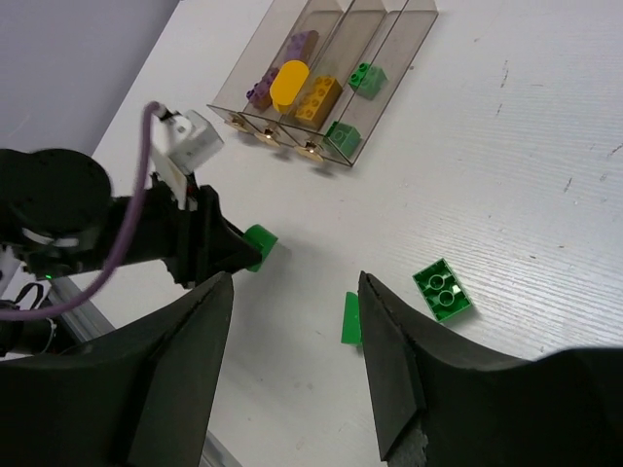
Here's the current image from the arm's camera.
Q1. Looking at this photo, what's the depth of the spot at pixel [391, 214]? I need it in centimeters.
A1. roughly 39.7 centimeters

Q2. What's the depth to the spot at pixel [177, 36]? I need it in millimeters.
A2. roughly 847 millimeters

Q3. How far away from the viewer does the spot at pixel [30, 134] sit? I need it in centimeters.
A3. roughly 81.0 centimeters

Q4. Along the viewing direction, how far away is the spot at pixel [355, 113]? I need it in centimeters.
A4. roughly 41.5 centimeters

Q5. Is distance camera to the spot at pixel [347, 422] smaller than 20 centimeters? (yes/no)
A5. no

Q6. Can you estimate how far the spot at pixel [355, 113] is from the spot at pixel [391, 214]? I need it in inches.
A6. roughly 4.7 inches

